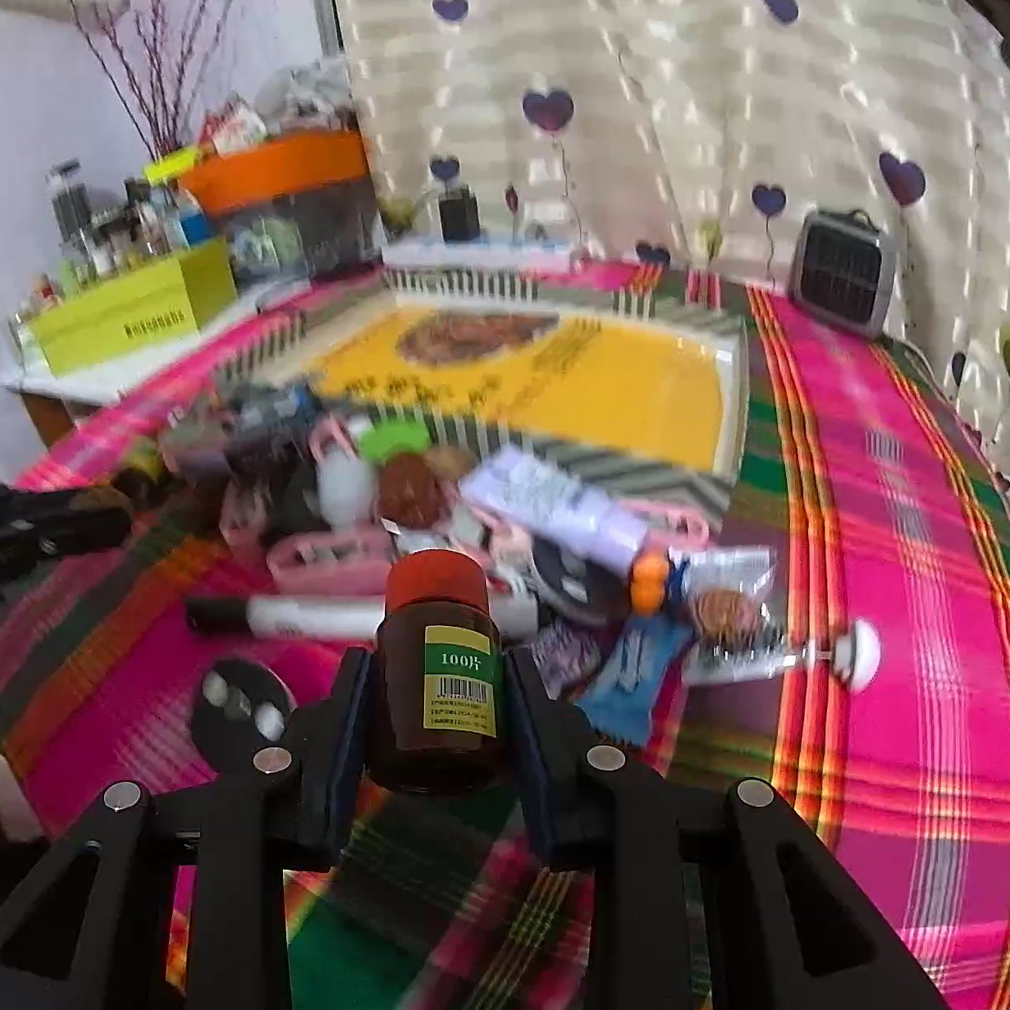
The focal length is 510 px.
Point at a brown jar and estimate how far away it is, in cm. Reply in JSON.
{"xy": [437, 728], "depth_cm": 9.1}
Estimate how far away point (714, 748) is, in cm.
13.2
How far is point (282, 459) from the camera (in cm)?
22.1
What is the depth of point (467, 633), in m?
0.108
